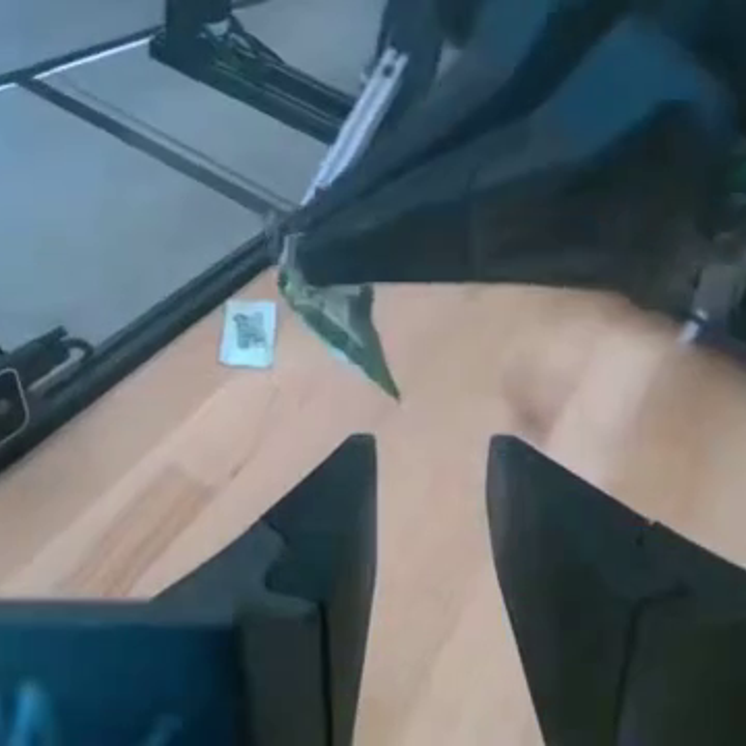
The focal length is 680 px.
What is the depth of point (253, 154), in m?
1.985
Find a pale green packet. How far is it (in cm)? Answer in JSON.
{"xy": [334, 309], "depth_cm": 14.3}
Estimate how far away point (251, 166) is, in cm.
193.9
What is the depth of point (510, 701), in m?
0.320
